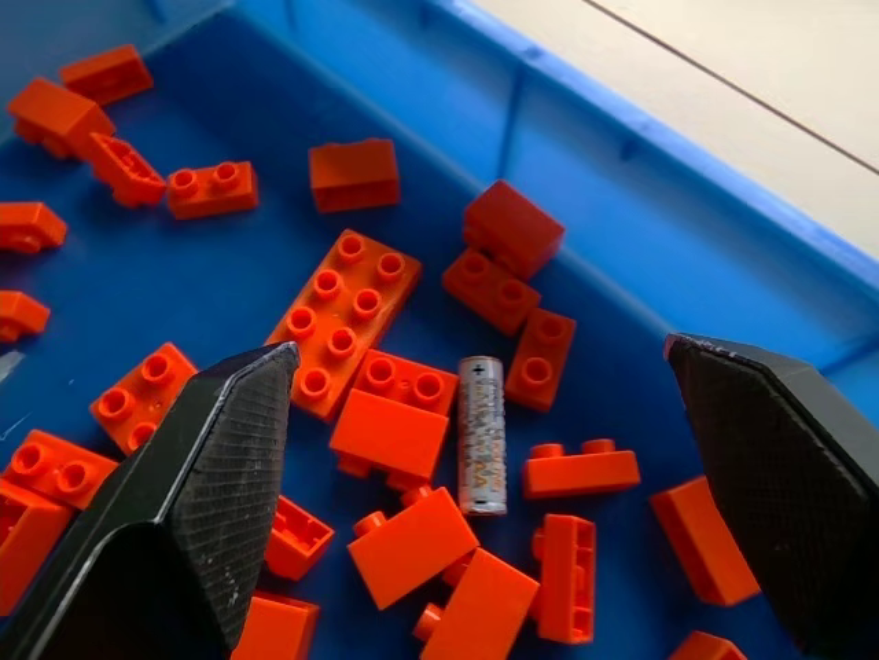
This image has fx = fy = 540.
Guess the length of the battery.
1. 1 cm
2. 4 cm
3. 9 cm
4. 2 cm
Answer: 2
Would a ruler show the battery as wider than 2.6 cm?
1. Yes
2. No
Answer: 2
